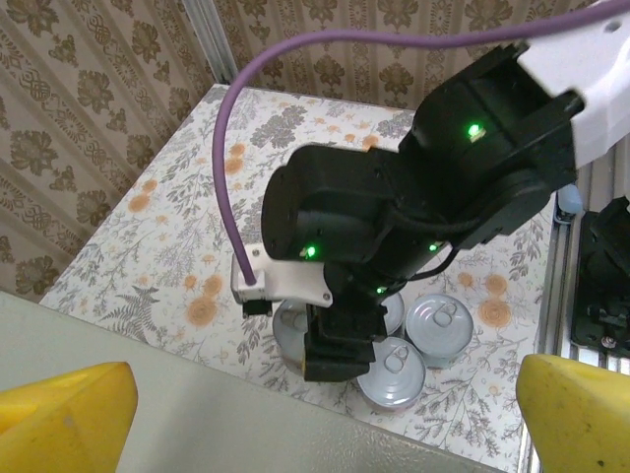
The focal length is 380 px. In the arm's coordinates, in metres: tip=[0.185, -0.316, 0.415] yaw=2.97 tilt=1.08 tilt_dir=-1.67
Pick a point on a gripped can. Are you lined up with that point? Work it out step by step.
Gripped can: at (285, 330)
Going straight down, the gripper lands at: (346, 416)
Gap right in the image ≈ -0.072 m
Gap up in the image ≈ 0.114 m
Image right, in the arm's axes = (cos(yaw), sin(yaw)) = (cos(2.97), sin(2.97)) = (-0.985, 0.171)
Image up, in the arm's axes = (-sin(yaw), cos(yaw)) = (-0.171, -0.985)
Move = gap right × image right + gap up × image up = -0.072 × (-0.985, 0.171) + 0.114 × (-0.171, -0.985) = (0.051, -0.125) m
Goal = tip + move = (0.185, -0.316) + (0.051, -0.125) = (0.236, -0.441) m
Length of the move = √(0.051² + (-0.125)²) = 0.135 m
Lined up (within 0.02 m)? 0.135 ≥ 0.02, so no
